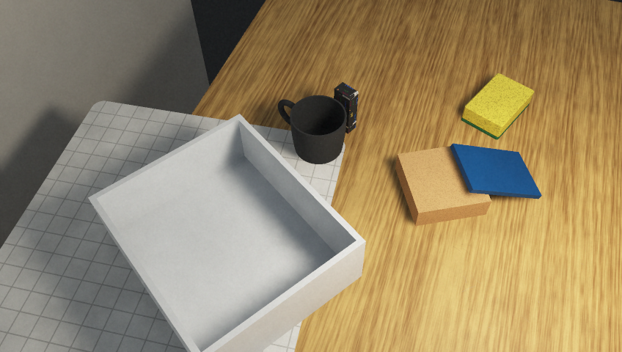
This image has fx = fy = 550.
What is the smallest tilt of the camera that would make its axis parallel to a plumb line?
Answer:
Approx. 37°.
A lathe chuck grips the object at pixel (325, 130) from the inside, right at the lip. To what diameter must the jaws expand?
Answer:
Approx. 8.1 cm.
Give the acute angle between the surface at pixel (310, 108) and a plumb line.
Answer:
Approx. 2°.
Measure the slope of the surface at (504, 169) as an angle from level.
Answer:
Approx. 22°.
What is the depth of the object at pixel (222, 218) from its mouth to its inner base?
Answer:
Approx. 8.4 cm.
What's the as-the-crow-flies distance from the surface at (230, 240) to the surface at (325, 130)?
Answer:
Approx. 25.2 cm.
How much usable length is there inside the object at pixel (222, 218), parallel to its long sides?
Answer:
Approx. 26.2 cm.
